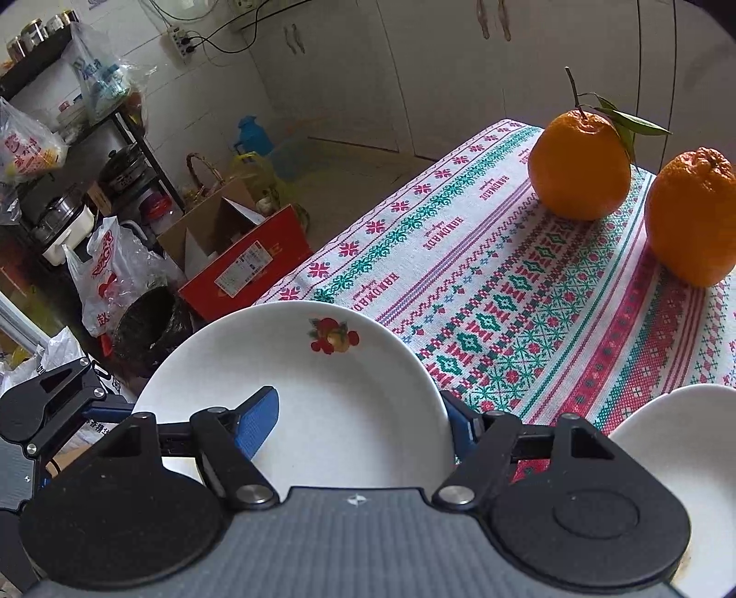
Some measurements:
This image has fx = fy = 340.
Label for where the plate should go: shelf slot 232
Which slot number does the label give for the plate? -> Slot 232
Compute the norm of the vector from the patterned tablecloth at (506, 294) to the red box at (248, 262). Answer in a sentence. -> Taking depth into account, the patterned tablecloth at (506, 294) and the red box at (248, 262) are 0.620 m apart.
Give the depth of the patterned tablecloth at (506, 294) relative to the camera. Answer in a sentence. -> The distance between the lens and the patterned tablecloth at (506, 294) is 0.191 m.
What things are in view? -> Two orange fruits, a patterned cloth, white dishes, a red cardboard box, plastic bags, a shelf with pots, pale cabinets and a black gripper.
Checking: how far is the red box at (248, 262) from my camera right now? Answer in a sentence. -> The distance between the lens and the red box at (248, 262) is 0.711 m.
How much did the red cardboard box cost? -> Can't tell from the photo.
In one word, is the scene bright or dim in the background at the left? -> Dim
